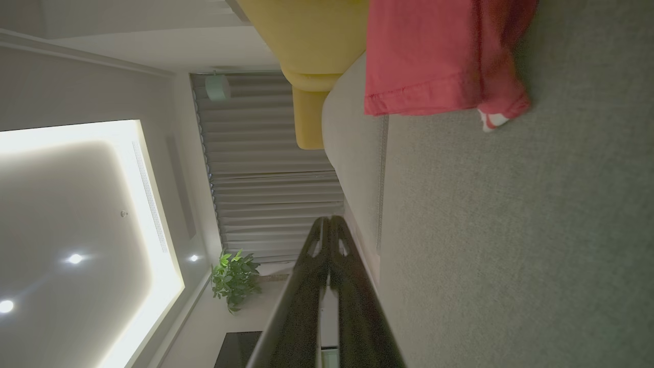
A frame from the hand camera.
Depth reading at the surface at (232, 42)? Tell me briefly.

Around 1.90 m.

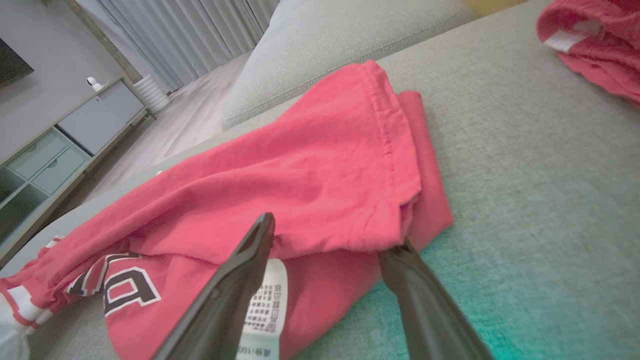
Depth reading at the surface at (482, 123)? Tell me briefly.

Around 0.14 m.

